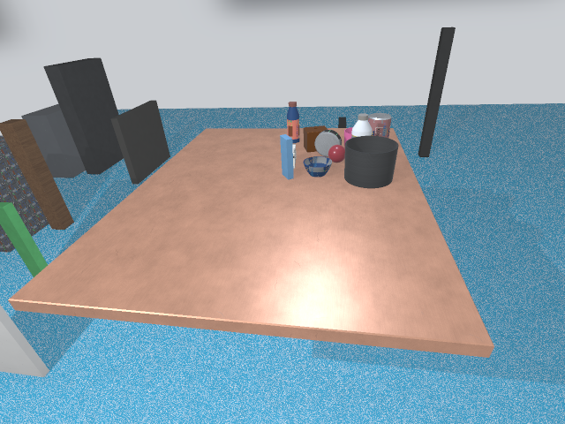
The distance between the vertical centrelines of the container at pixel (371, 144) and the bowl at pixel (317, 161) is 0.148 meters.
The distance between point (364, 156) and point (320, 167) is 0.133 meters.
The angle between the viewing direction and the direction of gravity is 58 degrees.
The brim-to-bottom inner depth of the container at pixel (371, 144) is 0.097 meters.
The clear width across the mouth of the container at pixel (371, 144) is 0.135 meters.
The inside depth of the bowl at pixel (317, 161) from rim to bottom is 0.037 meters.
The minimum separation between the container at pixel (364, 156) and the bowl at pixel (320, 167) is 0.037 meters.
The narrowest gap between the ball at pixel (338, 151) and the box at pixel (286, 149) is 0.145 meters.
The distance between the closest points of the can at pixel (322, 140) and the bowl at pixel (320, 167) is 0.090 meters.
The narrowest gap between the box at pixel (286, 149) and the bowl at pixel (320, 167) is 0.035 meters.
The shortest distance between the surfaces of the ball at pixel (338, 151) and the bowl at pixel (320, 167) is 0.038 meters.
